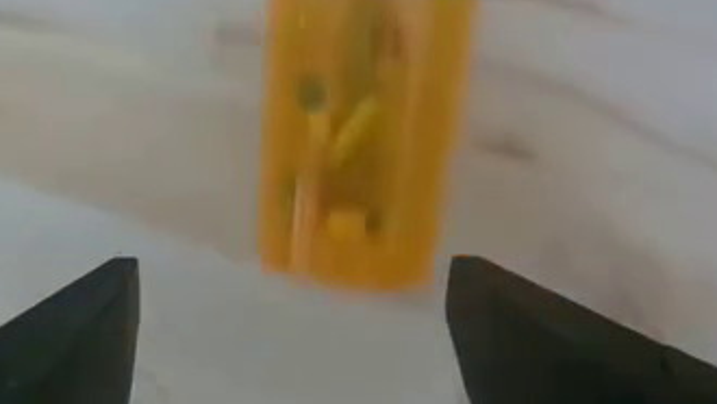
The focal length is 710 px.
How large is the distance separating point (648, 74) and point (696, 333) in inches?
2.46

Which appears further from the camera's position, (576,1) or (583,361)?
(576,1)

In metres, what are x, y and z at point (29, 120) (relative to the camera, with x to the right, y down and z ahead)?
(-0.083, -0.020, 0.167)

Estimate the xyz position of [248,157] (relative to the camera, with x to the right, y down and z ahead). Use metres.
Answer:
(-0.027, -0.011, 0.171)

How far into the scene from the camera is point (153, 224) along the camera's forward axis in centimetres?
17.4

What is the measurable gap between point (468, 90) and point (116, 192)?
89 millimetres

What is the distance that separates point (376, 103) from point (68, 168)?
0.10 metres

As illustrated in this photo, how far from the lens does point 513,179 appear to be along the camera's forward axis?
0.574 feet

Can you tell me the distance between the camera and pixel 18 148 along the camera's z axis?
0.17m

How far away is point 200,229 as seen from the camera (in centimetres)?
17.5

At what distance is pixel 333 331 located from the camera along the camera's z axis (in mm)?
181

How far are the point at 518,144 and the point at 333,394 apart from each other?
3.03 inches

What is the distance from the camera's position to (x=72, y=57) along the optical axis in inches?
6.47

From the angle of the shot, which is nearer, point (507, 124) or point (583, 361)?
point (583, 361)

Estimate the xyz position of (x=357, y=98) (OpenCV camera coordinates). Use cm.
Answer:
(-0.1, -1.6, 11.2)

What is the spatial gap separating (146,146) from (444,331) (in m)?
0.09

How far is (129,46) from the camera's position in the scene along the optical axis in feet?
0.54

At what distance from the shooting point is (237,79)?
0.548 ft

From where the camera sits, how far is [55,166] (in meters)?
0.17

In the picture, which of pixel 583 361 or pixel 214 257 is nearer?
pixel 583 361

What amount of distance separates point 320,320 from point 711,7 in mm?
114
